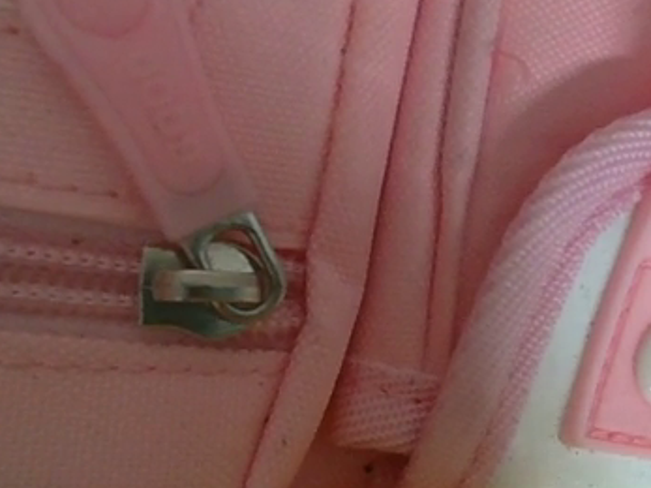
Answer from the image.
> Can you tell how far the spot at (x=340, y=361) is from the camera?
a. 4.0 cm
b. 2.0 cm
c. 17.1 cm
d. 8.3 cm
d
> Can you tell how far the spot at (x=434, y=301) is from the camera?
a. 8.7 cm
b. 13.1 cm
a
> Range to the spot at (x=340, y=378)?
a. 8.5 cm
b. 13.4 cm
a
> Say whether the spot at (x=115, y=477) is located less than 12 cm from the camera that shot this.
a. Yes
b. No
a
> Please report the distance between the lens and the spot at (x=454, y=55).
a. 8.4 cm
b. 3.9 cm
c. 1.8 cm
a
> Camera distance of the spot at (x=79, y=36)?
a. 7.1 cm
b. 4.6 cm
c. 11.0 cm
a
